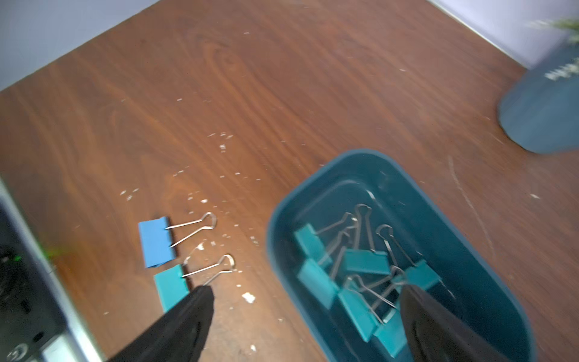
### what's the forward distance to the box @ 469,251 from the fingertips along the tool axis
(in centimetres) Return JSON.
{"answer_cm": 8.8}

### For alignment with the box @ 469,251, would you move the gripper left or right? Return JSON.
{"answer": "right"}

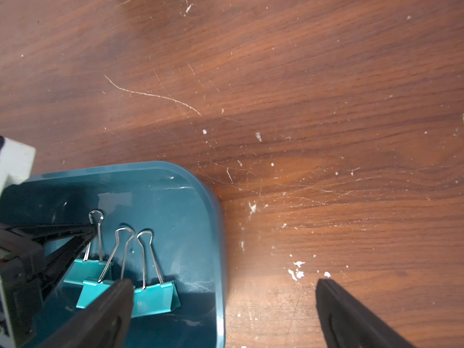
### what's the forward distance to the teal clip @ 90,271 from the fingertips along the tool axis
(in centimetres) Return JSON.
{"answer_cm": 10.3}

### For alignment with the teal clip @ 90,271, would you move the gripper left or right? Return JSON.
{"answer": "left"}

